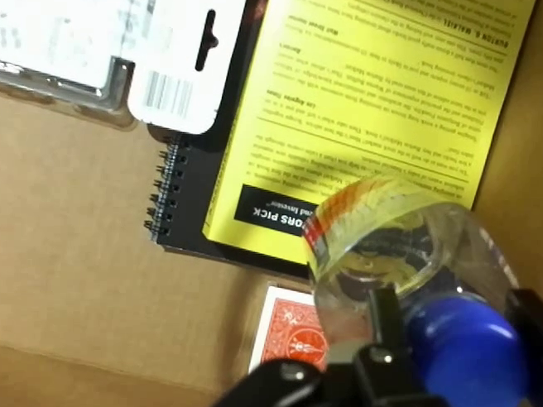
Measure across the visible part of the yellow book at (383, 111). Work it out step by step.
True size ≈ 13.9 cm
Endpoints: (248, 71), (491, 144)
Size in pixels = sqrt((491 - 248)^2 + (144 - 71)^2) = 254 px
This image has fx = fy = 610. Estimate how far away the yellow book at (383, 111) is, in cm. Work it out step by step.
Depth = focal length * true size / size in pixels = 610 * 13.9 / 254 = 33.4 cm
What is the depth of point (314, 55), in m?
0.317
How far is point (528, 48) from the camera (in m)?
0.333
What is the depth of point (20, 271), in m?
0.346
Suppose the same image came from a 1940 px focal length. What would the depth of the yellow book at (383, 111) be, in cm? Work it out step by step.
Depth = focal length * true size / size in pixels = 1940 * 13.9 / 254 = 106.2 cm
